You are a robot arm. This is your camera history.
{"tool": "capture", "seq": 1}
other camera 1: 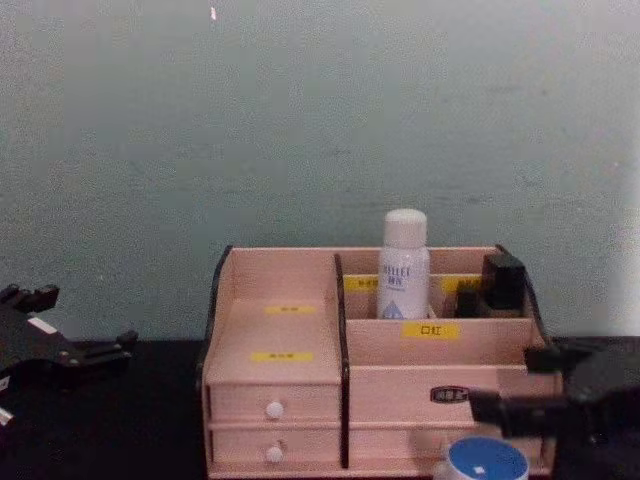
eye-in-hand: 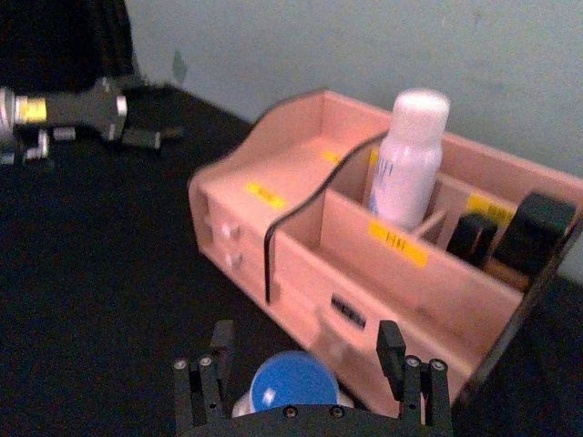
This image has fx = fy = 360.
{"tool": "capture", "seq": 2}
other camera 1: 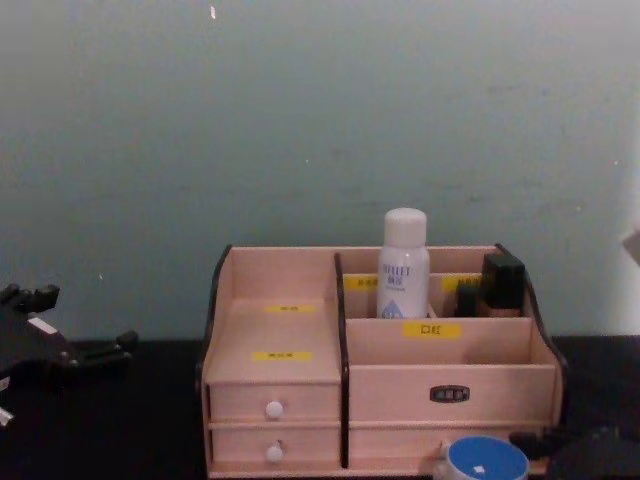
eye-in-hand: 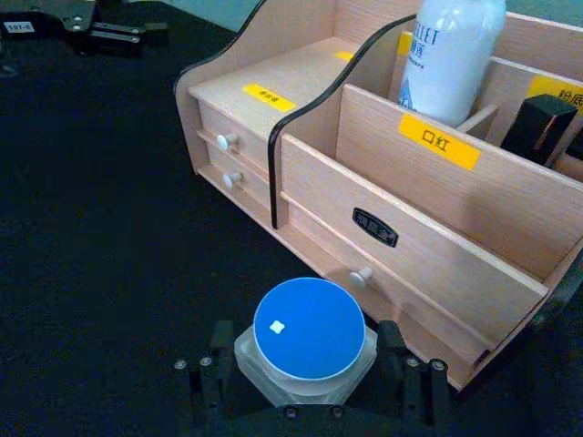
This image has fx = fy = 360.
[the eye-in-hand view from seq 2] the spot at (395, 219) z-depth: 18 centimeters
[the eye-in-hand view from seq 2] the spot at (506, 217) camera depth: 20 centimeters
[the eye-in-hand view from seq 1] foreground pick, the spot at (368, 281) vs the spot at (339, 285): the spot at (339, 285)
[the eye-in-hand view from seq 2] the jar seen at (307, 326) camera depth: 17 centimeters
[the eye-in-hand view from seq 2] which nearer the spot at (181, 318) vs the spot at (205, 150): the spot at (181, 318)
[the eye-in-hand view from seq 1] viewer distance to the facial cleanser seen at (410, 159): 24 centimeters
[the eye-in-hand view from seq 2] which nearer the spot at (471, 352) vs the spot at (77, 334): the spot at (471, 352)
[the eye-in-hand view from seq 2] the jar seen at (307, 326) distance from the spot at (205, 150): 21 centimeters
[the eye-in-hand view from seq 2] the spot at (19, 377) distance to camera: 21 centimeters
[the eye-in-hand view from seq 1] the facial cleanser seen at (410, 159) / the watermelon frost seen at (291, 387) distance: 17 centimeters
